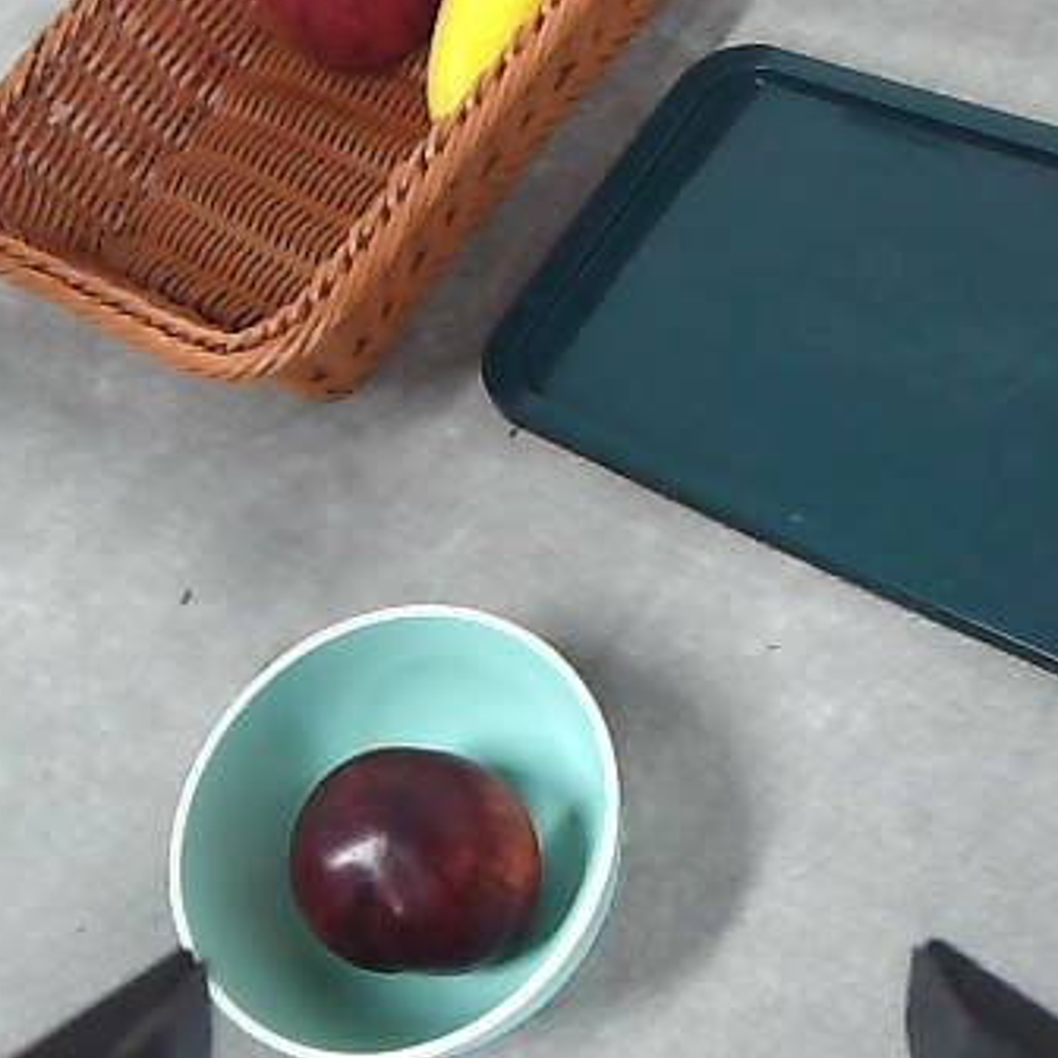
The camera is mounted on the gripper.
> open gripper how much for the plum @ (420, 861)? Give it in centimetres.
6.5 cm wide.
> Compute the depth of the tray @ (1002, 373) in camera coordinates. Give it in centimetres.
It's 41.8 cm away.
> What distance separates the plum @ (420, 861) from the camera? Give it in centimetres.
34.5 cm from the camera.
